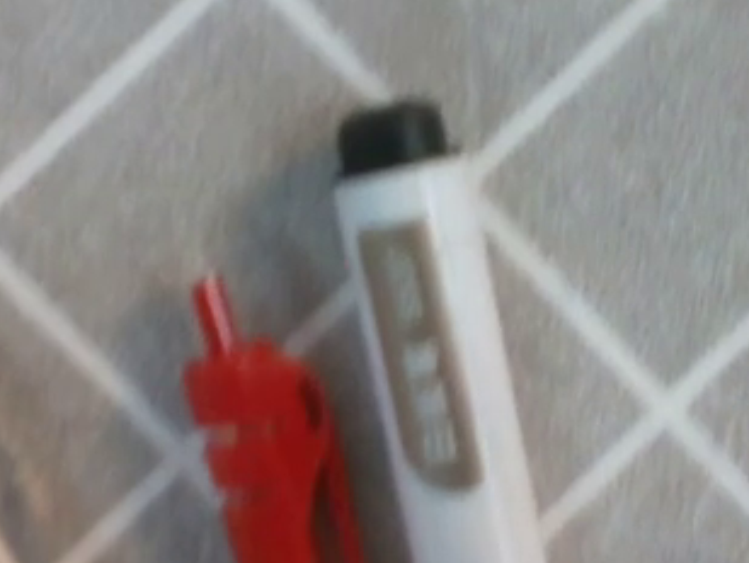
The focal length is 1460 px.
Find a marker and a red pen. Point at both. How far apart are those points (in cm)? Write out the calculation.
Marker: pixel (415, 241), depth ~ 16.9 cm
Red pen: pixel (258, 404), depth ~ 17.4 cm
Offset across the image ~ 2.7 cm
Depth offset = 17.4 - 16.9 = 0.5 cm
Distance = sqrt(offset across the image**2 + depth offset**2) = sqrt(2.7**2 + 0.5**2) = 2.7 cm
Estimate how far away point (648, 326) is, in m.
0.186
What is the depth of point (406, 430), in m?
0.171
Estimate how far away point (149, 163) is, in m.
0.182
